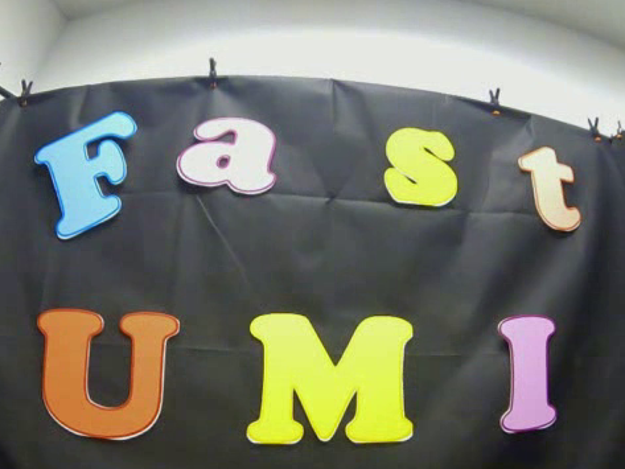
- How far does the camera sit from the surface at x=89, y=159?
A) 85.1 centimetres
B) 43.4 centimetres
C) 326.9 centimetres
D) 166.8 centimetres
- A)
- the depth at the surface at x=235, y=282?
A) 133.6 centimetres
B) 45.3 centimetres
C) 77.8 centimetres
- C)
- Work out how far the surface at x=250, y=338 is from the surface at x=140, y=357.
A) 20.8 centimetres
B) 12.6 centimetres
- A)
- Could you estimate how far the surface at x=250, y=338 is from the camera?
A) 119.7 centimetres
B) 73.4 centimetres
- B)
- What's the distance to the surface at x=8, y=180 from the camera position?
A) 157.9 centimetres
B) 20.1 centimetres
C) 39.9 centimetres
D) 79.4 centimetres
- D)
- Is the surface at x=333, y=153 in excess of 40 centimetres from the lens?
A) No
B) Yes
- B)
